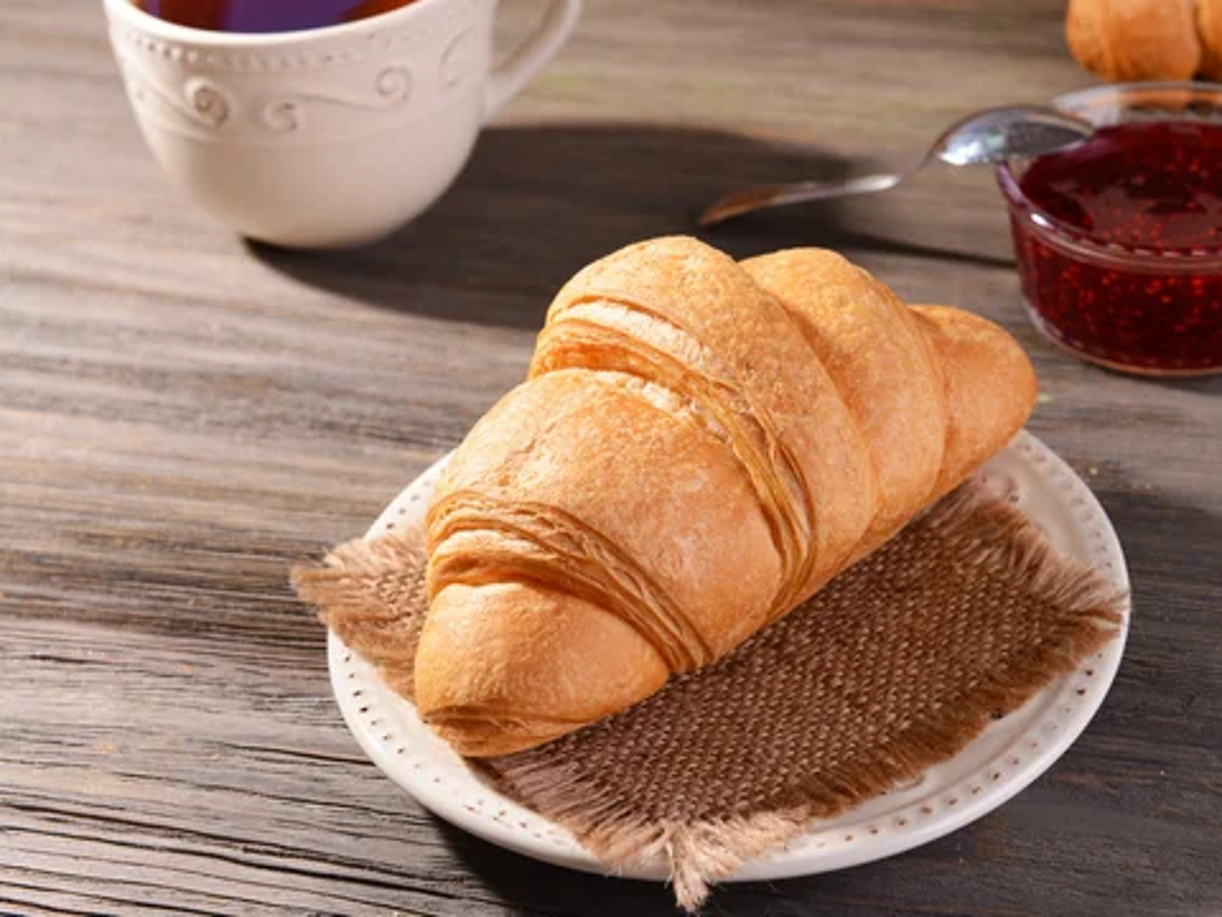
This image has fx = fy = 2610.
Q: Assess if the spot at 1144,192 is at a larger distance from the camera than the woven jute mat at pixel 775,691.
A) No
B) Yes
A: B
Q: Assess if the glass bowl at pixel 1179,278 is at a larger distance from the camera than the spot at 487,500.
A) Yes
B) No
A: A
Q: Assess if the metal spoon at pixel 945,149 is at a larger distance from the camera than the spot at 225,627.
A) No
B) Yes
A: B
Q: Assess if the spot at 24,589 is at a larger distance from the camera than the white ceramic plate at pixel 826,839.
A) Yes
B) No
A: A
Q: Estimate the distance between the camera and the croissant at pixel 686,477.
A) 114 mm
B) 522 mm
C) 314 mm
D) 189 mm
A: B
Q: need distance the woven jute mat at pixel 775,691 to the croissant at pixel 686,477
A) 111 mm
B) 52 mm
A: B
